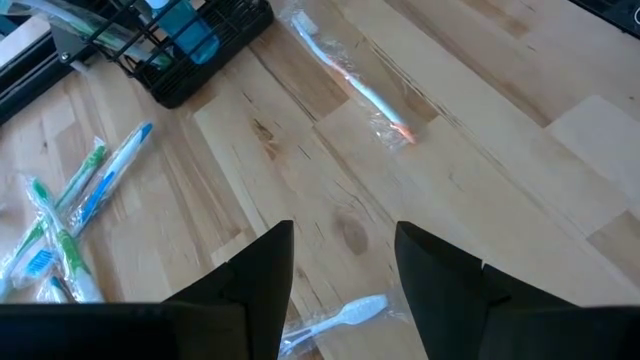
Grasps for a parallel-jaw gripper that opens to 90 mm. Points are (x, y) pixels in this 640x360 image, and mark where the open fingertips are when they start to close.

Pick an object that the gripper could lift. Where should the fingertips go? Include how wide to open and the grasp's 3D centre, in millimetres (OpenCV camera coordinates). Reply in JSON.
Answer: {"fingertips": [[340, 289], [355, 342]], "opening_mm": 35, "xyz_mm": [18, 90, 222]}

